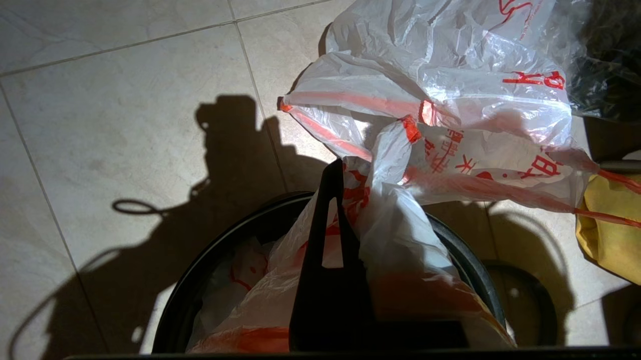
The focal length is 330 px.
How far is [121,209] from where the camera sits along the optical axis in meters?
0.47

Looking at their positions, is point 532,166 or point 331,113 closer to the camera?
point 532,166

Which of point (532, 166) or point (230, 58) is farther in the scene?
point (230, 58)

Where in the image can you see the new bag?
[450, 85]

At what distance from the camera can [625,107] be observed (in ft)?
1.70

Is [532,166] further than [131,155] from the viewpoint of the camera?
No

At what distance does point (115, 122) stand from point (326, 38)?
0.32 m

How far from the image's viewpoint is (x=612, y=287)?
61.6 centimetres

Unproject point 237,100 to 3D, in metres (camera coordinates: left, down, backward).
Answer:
(0.120, -0.124, -0.479)

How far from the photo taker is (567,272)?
2.003 ft

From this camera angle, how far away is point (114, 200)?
1.534 ft

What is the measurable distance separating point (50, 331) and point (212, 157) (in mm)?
338

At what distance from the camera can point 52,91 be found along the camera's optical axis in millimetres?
441

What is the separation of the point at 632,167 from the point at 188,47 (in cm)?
68.3

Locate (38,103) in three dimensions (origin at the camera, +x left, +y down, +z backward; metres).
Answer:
(0.380, -0.110, -0.440)

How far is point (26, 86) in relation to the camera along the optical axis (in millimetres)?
435

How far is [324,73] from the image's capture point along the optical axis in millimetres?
386

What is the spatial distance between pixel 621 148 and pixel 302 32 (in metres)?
0.59
